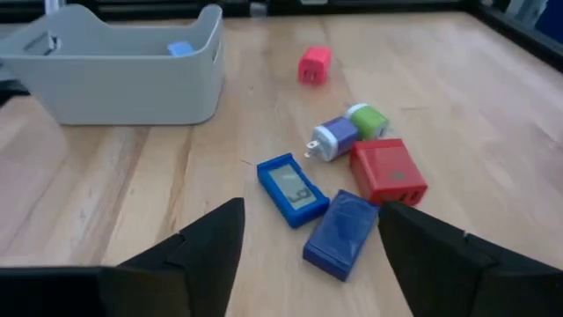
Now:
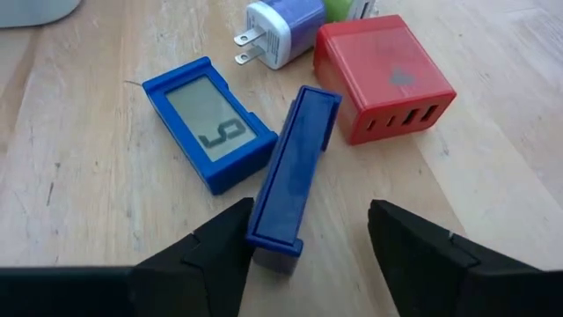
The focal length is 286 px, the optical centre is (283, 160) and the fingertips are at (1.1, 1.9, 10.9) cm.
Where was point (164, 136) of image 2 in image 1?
[263, 193]
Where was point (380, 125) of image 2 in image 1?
[385, 199]
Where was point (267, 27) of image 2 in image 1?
[324, 140]
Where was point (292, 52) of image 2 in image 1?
[338, 153]
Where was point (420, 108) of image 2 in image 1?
[408, 192]
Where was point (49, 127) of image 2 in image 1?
[201, 181]
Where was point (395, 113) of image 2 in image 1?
[393, 193]
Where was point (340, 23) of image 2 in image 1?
[367, 141]
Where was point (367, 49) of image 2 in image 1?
[380, 157]
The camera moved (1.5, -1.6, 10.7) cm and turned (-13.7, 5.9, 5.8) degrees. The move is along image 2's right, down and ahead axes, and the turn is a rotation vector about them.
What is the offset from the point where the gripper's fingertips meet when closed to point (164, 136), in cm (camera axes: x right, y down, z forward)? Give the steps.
Same point in image 1: (263, 193)
Lens distortion: small
Corrected for the turn = (263, 193) rotated by (13.7, -5.9, -5.8) degrees = (233, 128)
Parallax in x = 233 - 164 = 69 px
Pixels from centre = 233 - 283 = -50 px
Depth = (focal length * move right - pixels from centre * move ahead) / parallax = (286 * 1.5 - (-50) * 10.7) / 69 = (429 - (-535)) / 69 = 964 / 69 = 14.0 cm
Right of the camera = (x - centre x) * depth / focal length = (164 - 283) * 14.0 / 286 = -5.8 cm
Down from the camera = (y - centre y) * depth / focal length = (136 - 160) * 14.0 / 286 = -1.2 cm
Offset = (right, down, depth) - fingertips = (-5.8, -1.2, 14.0) - (1.1, 1.9, 10.9) = (-6.9, -3.1, 3.1) cm
Would closing now pinch that exact spot? no
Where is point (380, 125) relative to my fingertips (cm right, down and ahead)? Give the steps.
Same point in image 1: (385, 199)
Lens distortion: small
Corrected for the turn = (385, 199) rotated by (13.7, -5.9, -5.8) degrees = (353, 121)
Parallax in x = 353 - 380 = -27 px
Pixels from centre = 353 - 283 = 70 px
Depth = (focal length * move right - pixels from centre * move ahead) / parallax = (286 * 1.5 - 70 * 10.7) / (-27) = (429 - 749) / (-27) = -320 / (-27) = 11.9 cm
Right of the camera = (x - centre x) * depth / focal length = (380 - 283) * 11.9 / 286 = 4.0 cm
Down from the camera = (y - centre y) * depth / focal length = (125 - 160) * 11.9 / 286 = -1.5 cm
Offset = (right, down, depth) - fingertips = (4.0, -1.5, 11.9) - (1.1, 1.9, 10.9) = (2.9, -3.4, 1.0) cm
Would closing now pinch that exact spot? no
